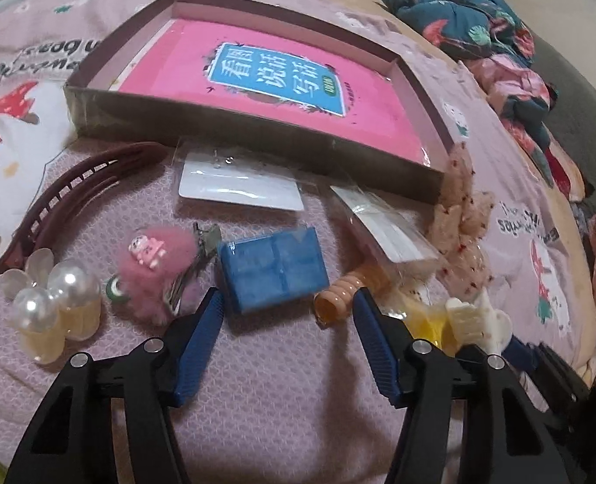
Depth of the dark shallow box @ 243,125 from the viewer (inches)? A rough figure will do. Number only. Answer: 5
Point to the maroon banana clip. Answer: 77,200
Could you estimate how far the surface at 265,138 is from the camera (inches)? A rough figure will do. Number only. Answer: 5
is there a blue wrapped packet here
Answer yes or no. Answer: Yes
